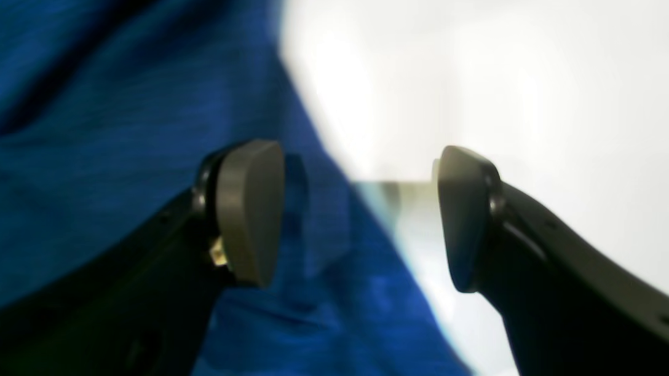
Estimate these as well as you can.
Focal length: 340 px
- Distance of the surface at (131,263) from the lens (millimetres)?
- 66 millimetres.
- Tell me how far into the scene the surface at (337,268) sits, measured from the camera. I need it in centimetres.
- 14.3 centimetres.
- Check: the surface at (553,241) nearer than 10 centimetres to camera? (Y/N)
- Y.
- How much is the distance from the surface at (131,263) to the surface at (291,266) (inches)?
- 3.3 inches.
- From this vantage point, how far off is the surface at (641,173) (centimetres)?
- 13.5 centimetres.
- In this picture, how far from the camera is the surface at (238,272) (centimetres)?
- 9.0 centimetres.
